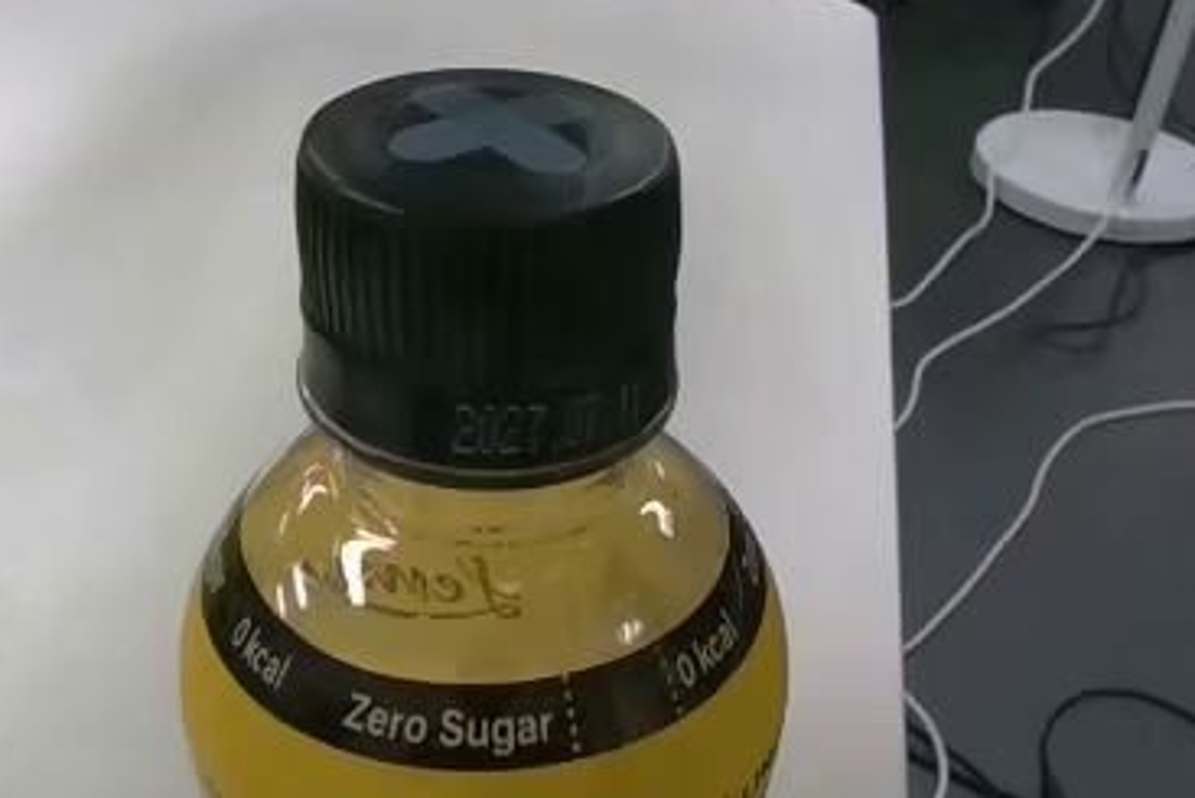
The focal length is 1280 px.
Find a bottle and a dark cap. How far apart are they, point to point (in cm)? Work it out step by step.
Bottle: at (483, 731), depth: about 10.7 cm
Dark cap: at (463, 275), depth: about 9.1 cm
Gap across the image: about 3.5 cm
Depth gap = 10.7 - 9.1 = 1.6 cm
Straight-line distance = sqrt(gap across the image^2 + depth gap^2) = sqrt(3.5^2 + 1.6^2) = 3.8 cm
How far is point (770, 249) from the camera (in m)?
0.528
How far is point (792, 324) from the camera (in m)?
0.485
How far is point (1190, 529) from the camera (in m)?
1.589
